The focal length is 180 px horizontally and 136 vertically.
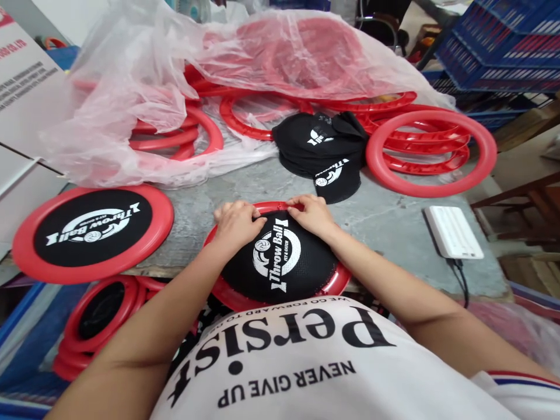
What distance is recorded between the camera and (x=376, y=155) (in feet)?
1.54

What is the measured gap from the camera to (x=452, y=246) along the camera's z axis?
1.238 ft

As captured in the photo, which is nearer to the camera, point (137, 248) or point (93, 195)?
point (137, 248)

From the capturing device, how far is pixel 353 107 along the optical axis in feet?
1.84

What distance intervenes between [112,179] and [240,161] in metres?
0.28

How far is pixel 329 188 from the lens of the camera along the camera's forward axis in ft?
1.52

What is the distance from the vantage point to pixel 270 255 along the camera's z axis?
0.36 m

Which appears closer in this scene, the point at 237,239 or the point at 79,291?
the point at 237,239

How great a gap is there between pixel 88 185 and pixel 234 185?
31.9 centimetres

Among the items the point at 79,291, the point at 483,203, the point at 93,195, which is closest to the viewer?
the point at 93,195

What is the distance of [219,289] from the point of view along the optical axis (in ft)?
1.08

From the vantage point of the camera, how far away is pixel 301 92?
532 millimetres

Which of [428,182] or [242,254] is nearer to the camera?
[242,254]

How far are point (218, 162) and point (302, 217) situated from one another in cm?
29.3

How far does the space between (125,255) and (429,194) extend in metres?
0.70

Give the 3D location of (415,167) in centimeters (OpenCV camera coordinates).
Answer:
(36.0, -15.1, 50.4)

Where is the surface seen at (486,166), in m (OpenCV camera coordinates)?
(0.487, -0.137, 0.452)

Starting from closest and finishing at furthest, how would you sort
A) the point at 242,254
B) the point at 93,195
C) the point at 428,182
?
1. the point at 242,254
2. the point at 93,195
3. the point at 428,182

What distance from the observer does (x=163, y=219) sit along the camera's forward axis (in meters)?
0.40

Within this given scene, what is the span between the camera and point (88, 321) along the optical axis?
654mm

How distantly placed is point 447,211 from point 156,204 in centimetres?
64.7

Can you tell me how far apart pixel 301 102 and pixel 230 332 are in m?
0.75

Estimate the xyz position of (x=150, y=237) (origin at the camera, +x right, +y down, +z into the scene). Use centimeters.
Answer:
(-27.1, 7.7, 37.5)
